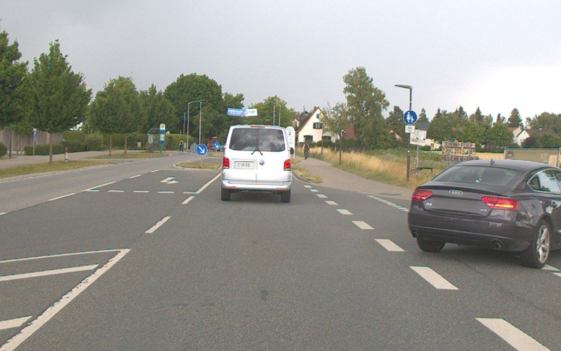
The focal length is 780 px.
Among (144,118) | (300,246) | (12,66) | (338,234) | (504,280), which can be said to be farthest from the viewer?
(144,118)

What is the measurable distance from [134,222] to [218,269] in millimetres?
5488

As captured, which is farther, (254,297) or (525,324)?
(254,297)

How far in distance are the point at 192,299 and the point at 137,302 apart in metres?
0.54

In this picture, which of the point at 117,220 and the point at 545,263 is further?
the point at 117,220

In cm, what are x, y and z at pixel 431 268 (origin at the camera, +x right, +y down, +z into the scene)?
(190, 112, 986)

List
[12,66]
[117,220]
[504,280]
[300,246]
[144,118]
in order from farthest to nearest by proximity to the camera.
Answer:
[144,118] → [12,66] → [117,220] → [300,246] → [504,280]

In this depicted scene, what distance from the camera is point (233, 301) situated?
295 inches

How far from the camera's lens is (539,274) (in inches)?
393

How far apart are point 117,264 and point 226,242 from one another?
261 centimetres

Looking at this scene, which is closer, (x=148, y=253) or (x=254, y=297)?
(x=254, y=297)

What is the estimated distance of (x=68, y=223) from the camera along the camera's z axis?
14.2m

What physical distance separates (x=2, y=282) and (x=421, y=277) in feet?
15.5

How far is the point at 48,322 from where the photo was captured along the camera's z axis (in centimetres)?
652

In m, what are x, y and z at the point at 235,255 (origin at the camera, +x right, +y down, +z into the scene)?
(-0.60, 1.03, 10.52)

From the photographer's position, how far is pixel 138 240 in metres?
11.8

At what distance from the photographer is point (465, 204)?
408 inches

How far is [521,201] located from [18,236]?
7.52 m

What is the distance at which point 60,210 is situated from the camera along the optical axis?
16.5 metres

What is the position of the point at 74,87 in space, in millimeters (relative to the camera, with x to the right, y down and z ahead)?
(-13135, -5367, 49257)

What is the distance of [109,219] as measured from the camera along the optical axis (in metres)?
15.1

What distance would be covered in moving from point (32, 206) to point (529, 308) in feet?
42.4

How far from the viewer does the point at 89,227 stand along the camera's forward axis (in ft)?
45.1
